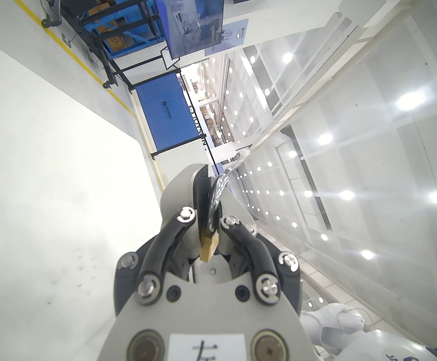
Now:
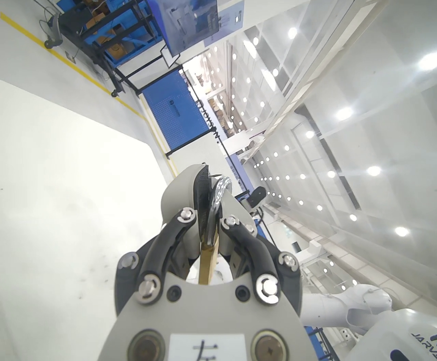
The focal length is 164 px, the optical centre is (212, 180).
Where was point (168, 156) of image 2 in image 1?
[153, 157]
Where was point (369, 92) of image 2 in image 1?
[349, 122]
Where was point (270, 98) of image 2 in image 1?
[259, 115]
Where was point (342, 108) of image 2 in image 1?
[323, 134]
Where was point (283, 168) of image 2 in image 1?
[264, 183]
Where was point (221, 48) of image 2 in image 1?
[219, 60]
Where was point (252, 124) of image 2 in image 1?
[240, 137]
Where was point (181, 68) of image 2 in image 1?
[179, 72]
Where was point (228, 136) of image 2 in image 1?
[215, 145]
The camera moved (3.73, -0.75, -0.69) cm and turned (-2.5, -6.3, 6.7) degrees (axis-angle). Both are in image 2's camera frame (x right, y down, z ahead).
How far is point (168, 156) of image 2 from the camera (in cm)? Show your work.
Same point in image 1: (153, 157)
Lens distortion: small
Without the rotation = (153, 157) rotated by (2.5, 6.3, -6.7) degrees = (170, 156)
Parallax in x = 170 - 168 = 2 px, too small to triangulate
Estimated depth: about 340.8 cm
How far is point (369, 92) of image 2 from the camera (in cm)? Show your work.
Same point in image 1: (349, 122)
Lens distortion: too large to triangulate
Estimated depth: about 294.9 cm
